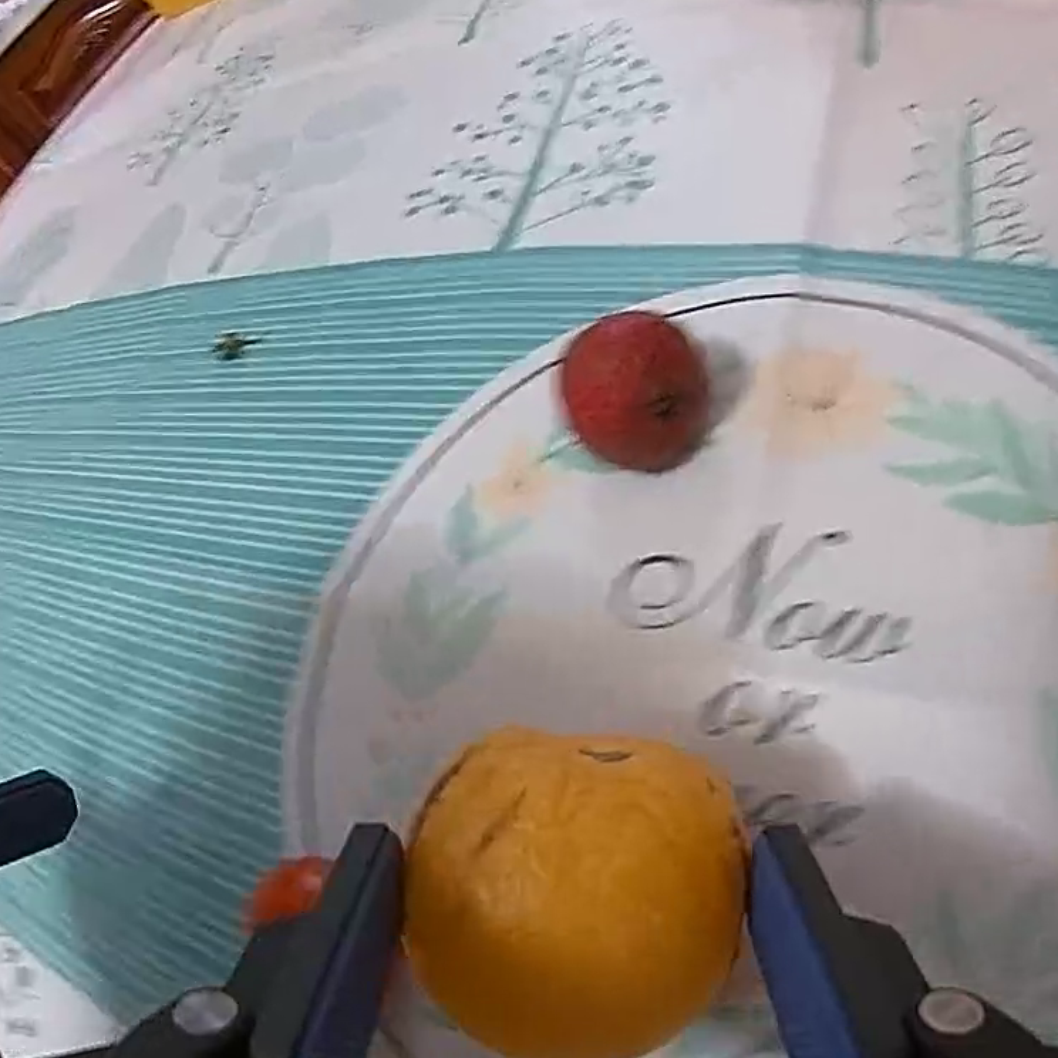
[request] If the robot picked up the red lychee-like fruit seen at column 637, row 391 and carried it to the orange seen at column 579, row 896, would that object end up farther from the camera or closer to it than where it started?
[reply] Closer.
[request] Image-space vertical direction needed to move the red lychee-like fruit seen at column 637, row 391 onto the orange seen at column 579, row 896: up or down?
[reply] Down.
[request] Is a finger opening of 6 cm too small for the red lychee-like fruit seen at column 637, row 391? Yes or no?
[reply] No.
